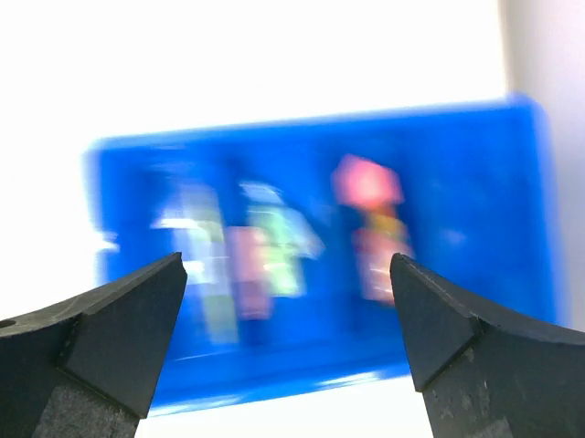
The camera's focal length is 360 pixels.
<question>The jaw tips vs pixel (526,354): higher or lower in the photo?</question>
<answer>higher</answer>
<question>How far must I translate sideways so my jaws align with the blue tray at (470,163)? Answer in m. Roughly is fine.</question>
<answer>right by 0.16 m</answer>
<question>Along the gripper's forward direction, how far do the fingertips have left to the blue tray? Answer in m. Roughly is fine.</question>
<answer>about 0.16 m</answer>
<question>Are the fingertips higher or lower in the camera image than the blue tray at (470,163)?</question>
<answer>lower</answer>
